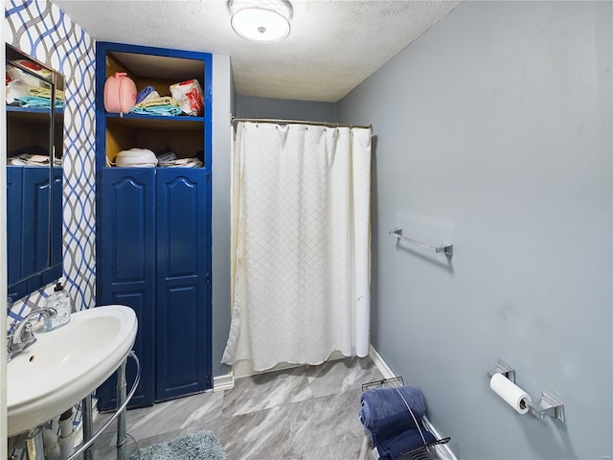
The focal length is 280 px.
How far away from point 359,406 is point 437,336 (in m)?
0.77

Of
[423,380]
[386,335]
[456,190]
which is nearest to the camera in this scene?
[456,190]

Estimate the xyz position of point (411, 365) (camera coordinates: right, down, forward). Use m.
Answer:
(0.70, 0.90, 1.83)

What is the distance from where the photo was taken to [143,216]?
70.8 inches

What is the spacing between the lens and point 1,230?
1.54 feet

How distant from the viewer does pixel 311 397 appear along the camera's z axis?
1947 millimetres

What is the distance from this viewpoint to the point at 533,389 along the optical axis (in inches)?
41.6

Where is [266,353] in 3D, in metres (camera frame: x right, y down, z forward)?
(-0.30, 0.92, 2.06)

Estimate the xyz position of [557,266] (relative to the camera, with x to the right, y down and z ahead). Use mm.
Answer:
(879, 129, 962)

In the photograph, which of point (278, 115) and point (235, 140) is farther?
point (278, 115)

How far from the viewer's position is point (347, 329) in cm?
219

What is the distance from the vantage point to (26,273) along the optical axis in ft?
4.02

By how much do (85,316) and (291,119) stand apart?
2355 millimetres

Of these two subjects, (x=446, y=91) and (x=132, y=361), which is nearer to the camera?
(x=446, y=91)

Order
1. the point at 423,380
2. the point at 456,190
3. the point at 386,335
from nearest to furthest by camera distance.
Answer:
the point at 456,190, the point at 423,380, the point at 386,335

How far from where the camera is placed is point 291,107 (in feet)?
9.26

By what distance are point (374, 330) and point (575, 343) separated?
5.06 ft

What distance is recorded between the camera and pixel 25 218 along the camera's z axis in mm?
1229

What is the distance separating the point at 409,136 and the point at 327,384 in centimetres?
186

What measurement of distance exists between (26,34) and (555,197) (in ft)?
7.40

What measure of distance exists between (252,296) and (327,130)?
52.6 inches

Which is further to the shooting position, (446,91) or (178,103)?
(178,103)

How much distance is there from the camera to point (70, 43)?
1.49 meters
